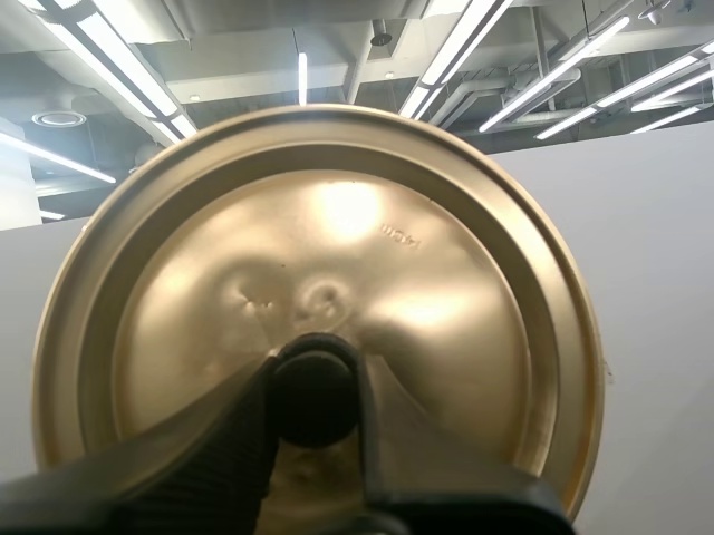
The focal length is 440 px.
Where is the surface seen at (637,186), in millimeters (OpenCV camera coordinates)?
(330, -97, 521)

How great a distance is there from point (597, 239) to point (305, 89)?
3144 mm

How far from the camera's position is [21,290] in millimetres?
430

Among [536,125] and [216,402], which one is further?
[536,125]

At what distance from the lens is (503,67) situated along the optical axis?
3734mm

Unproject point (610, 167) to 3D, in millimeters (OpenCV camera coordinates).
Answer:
(294, -118, 516)

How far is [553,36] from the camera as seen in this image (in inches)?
138.71

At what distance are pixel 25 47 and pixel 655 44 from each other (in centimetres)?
461.2

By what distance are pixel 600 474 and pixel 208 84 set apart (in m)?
3.278

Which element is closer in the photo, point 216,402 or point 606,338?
point 216,402

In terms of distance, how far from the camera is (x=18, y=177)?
3.154m

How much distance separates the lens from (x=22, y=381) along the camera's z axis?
42.6 centimetres

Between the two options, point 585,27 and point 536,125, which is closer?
point 585,27

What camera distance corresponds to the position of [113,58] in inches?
81.00

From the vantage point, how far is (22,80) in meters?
2.522

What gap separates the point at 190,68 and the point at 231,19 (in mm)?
781

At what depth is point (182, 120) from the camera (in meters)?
2.786

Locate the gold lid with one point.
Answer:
[325,301]
